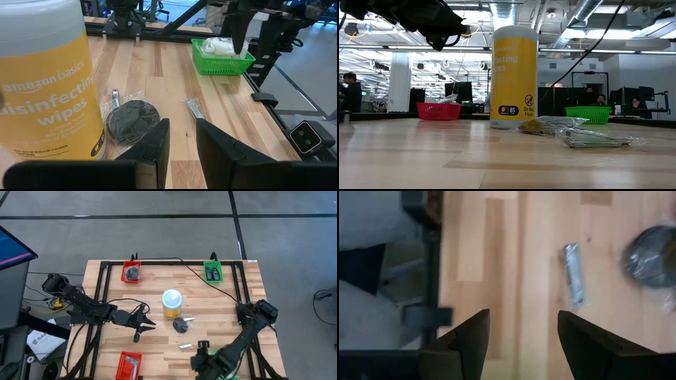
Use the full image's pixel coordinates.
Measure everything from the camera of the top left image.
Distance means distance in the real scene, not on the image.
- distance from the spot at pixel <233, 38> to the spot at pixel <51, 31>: 278 millimetres.
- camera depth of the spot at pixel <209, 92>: 409 millimetres.
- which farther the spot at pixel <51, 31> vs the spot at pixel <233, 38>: The spot at pixel <233, 38>.
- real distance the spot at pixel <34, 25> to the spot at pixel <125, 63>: 358 millimetres.
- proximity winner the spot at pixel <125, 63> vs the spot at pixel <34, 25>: The spot at pixel <34, 25>.
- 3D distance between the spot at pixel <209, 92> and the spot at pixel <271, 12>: 197 millimetres.
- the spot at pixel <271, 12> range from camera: 283 millimetres.
